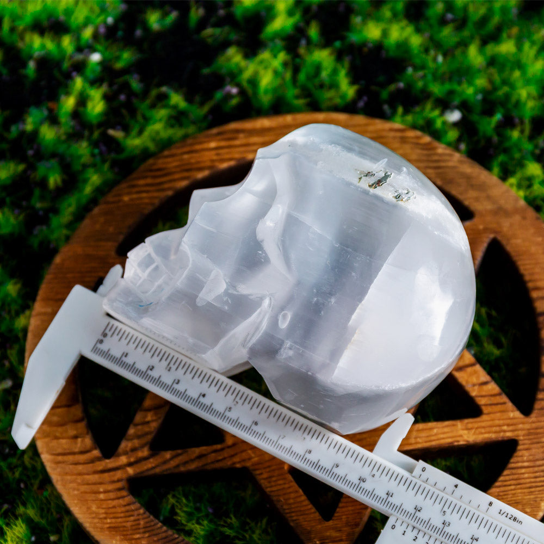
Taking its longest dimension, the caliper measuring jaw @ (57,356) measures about 7.0 centimeters.
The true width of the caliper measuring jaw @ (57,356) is 1.5 centimeters.
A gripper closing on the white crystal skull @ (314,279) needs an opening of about 9.1 centimeters.
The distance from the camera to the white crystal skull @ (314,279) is 25.9 centimeters.
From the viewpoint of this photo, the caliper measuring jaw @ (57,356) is 29.1 centimeters away.
